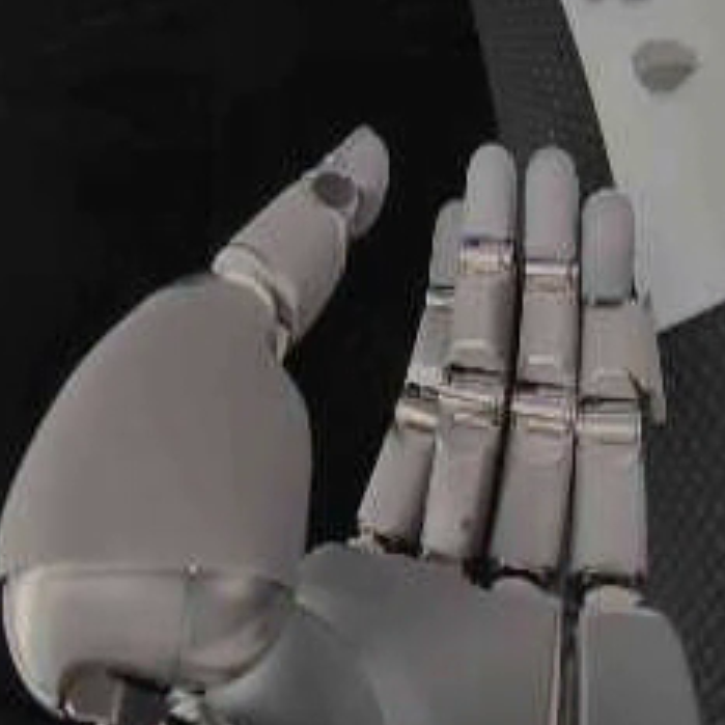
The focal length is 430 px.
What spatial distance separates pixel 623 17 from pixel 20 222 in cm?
86.5

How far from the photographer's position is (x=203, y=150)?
2.065 feet

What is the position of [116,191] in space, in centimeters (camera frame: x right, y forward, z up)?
(-41.4, 61.1, 22.5)

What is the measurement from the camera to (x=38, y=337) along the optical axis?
55.4 centimetres

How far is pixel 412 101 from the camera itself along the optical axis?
2.123 ft

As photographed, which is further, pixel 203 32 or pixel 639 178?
pixel 203 32

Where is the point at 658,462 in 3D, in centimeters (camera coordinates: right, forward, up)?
(15.5, 19.1, -4.5)

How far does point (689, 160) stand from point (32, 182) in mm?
904

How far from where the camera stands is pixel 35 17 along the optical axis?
2.154 ft

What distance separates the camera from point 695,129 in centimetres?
13.8

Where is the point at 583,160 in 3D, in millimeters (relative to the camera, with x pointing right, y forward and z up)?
(145, 240, 102)

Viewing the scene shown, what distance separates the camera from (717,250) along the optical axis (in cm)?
13.9

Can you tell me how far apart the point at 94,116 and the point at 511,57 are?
724 mm

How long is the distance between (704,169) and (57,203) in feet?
2.75

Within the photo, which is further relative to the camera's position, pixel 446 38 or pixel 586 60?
pixel 446 38

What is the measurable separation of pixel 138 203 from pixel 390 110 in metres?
0.44

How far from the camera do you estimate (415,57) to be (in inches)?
26.10

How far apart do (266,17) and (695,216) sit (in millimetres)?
776

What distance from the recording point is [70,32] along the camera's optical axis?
658mm

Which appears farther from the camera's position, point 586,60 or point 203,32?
point 203,32

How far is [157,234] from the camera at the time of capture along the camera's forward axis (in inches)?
23.65
